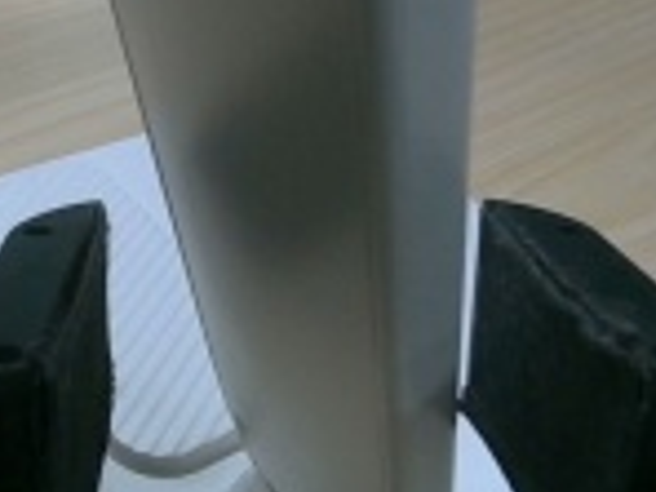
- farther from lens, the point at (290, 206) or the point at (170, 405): The point at (170, 405)
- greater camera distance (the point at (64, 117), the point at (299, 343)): The point at (64, 117)
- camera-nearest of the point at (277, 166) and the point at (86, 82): The point at (277, 166)
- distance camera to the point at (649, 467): 2.8 in
